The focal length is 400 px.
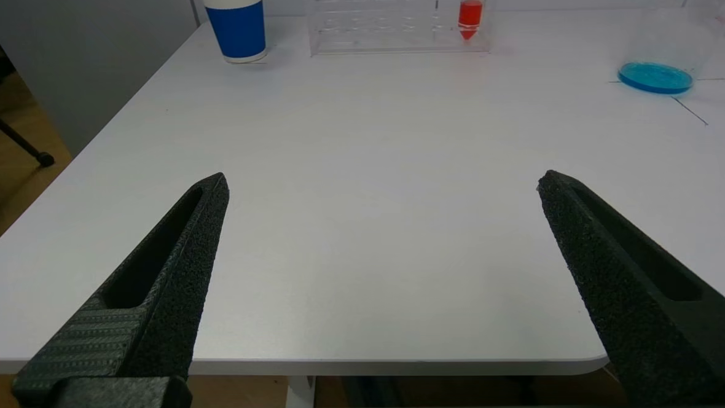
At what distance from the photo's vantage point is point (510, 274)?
0.26 m

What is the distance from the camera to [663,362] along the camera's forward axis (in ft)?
0.24

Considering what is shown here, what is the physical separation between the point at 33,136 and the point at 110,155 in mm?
2264

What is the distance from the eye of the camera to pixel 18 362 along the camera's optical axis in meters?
0.23

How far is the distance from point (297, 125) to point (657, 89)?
1.257 feet

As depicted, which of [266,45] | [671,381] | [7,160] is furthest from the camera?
[7,160]

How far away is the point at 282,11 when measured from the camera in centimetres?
66.6

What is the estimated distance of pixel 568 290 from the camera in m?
0.25

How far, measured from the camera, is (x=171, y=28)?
0.75m

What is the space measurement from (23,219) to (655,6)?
1.984 feet

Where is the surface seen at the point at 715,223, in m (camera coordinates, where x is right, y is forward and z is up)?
(0.251, 0.283, -0.014)

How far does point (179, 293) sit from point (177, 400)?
0.097 ft

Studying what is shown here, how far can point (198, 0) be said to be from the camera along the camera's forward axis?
0.70 m

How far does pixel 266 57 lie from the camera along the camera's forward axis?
0.54 m

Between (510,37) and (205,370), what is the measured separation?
56.3 cm

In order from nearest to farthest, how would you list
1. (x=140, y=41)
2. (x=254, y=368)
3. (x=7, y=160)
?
(x=254, y=368) < (x=140, y=41) < (x=7, y=160)

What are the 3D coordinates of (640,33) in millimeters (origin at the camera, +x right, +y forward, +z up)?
(295, 417, 181)

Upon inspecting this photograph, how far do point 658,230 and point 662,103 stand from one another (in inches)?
8.11

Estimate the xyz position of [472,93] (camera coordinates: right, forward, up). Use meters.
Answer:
(0.122, 0.438, 0.123)

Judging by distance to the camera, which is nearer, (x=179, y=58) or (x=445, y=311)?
(x=445, y=311)

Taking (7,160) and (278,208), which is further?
(7,160)

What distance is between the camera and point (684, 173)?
0.32m

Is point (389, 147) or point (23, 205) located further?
point (23, 205)
